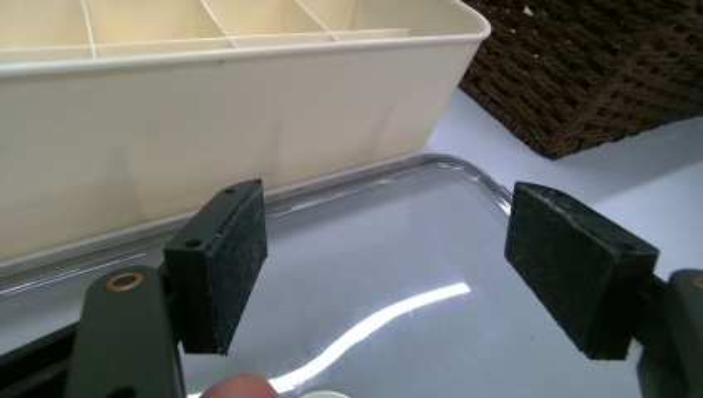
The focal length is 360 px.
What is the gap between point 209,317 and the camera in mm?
69

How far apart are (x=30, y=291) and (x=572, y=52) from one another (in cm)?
28.9

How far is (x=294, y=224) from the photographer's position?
16.9cm

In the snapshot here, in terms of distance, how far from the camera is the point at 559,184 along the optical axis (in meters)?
0.232

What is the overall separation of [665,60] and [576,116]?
2.55 inches

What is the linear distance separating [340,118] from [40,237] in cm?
12.4

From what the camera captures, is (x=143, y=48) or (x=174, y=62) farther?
(x=143, y=48)

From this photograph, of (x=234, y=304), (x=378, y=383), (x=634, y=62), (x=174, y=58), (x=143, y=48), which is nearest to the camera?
(x=234, y=304)

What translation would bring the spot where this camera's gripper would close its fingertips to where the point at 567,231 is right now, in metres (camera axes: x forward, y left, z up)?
(-0.031, -0.039, -0.005)

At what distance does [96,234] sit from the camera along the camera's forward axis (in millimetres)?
142

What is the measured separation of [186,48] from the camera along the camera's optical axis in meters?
0.170

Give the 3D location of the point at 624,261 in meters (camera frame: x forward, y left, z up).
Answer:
(0.067, -0.051, -0.012)

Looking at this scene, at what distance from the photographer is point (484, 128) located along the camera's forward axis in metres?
0.261

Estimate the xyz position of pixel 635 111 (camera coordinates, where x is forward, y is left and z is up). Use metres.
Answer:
(0.263, -0.210, 0.064)

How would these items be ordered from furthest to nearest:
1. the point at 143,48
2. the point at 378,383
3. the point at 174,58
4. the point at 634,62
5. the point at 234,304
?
the point at 634,62
the point at 143,48
the point at 378,383
the point at 174,58
the point at 234,304

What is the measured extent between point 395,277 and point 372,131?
0.073 m

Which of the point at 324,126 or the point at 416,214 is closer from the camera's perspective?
the point at 324,126

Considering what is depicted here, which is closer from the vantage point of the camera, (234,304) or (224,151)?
(234,304)

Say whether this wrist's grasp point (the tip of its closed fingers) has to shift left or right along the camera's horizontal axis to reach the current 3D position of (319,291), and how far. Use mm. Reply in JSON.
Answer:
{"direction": "left", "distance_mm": 23}

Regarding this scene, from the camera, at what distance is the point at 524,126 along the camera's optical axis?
0.828 feet

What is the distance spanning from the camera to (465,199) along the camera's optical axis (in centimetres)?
20.3

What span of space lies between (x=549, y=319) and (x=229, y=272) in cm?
14.9

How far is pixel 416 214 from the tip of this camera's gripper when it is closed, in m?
0.081

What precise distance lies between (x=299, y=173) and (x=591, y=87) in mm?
179

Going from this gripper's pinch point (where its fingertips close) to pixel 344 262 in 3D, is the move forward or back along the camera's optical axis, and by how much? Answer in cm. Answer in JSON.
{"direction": "forward", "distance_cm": 4.9}

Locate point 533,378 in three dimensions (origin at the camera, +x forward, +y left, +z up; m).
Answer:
(0.141, -0.072, -0.071)

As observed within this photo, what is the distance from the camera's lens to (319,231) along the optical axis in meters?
0.170
